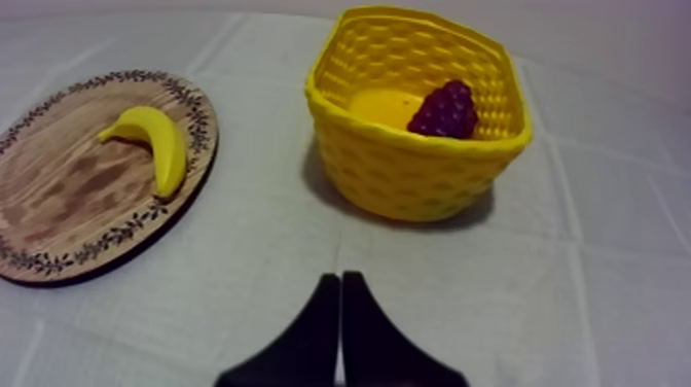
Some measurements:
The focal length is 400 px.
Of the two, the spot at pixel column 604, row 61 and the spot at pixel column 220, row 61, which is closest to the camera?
spot at pixel column 220, row 61
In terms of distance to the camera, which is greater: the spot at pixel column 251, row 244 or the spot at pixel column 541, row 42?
spot at pixel column 541, row 42
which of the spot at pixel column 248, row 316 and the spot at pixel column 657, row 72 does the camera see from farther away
spot at pixel column 657, row 72
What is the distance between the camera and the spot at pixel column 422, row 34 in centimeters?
41.0
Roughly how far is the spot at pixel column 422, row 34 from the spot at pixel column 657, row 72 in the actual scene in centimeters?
51.8
